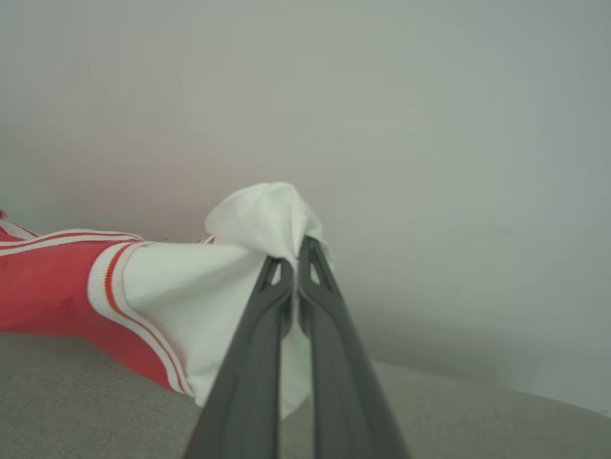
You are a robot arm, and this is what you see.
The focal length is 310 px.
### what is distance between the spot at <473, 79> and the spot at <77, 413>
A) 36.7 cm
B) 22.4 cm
A)

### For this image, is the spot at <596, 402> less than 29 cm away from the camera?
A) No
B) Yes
A)

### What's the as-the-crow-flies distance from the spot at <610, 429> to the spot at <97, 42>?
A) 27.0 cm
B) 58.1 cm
B)

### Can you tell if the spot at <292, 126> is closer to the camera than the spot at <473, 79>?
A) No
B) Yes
A)

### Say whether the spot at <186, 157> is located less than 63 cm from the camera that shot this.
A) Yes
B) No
A)

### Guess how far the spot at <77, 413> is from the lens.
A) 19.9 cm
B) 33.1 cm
A)

